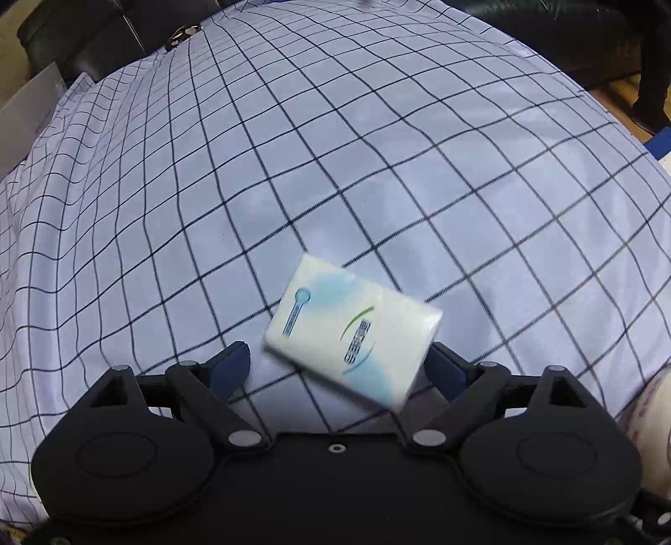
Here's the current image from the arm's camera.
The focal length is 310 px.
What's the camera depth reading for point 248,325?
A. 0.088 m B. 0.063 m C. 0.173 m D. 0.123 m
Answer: C. 0.173 m
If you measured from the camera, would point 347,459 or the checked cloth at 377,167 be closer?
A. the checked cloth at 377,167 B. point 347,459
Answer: B. point 347,459
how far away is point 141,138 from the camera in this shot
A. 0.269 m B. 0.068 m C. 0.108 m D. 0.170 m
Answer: A. 0.269 m
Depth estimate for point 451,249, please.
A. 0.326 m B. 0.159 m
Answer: B. 0.159 m
